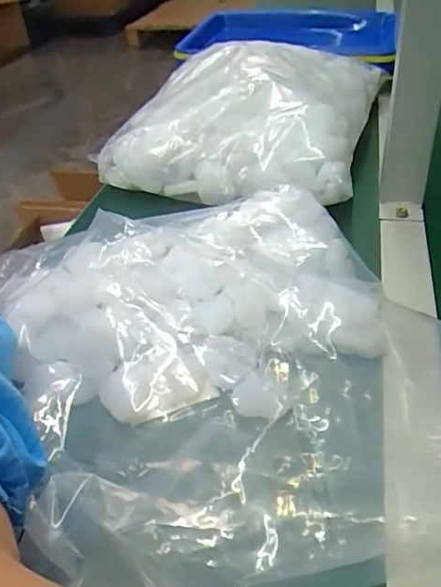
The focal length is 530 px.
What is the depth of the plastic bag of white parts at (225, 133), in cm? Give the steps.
Endpoints: (100, 151), (352, 196)
Physical size ≈ 29.2 cm
Apparent size = √((352 − 100)² + (196 − 151)²) = 256 px
Distance from the camera = focal length × physical size ÷ apparent size = 530 × 29.2 ÷ 256 = 60.5 cm
